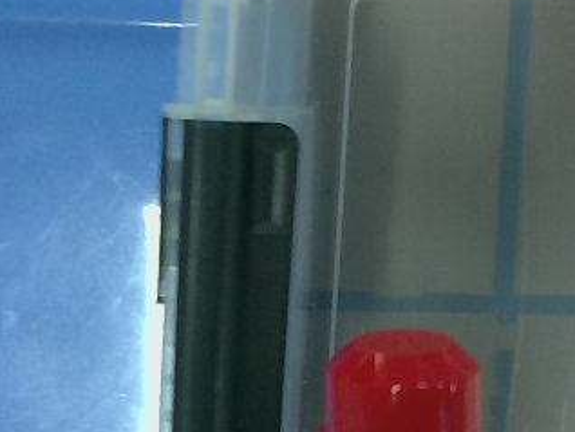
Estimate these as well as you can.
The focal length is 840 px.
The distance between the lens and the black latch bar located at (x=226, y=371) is 0.174 meters.
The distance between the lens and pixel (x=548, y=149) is 0.383 meters.
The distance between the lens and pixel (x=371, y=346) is 0.149 meters.
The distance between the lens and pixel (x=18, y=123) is 0.397 meters.
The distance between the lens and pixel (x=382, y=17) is 0.382 meters.
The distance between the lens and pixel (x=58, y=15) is 0.389 meters.
